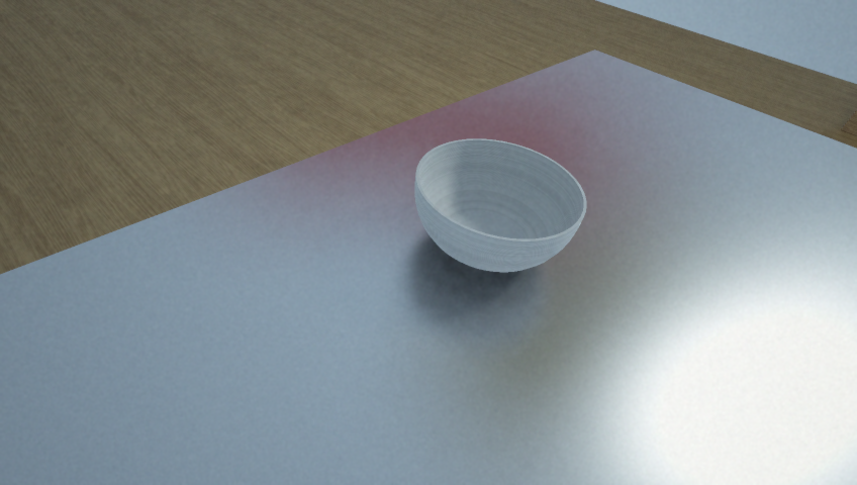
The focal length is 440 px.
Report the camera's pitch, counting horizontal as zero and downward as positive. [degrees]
42 degrees.

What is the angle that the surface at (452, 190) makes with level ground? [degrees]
52 degrees.

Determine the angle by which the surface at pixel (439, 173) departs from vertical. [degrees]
17 degrees.

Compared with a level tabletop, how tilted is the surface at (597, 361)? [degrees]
0 degrees.

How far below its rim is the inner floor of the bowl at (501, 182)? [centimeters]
5.2 cm.

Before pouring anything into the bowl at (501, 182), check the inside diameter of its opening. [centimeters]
11.6 cm.

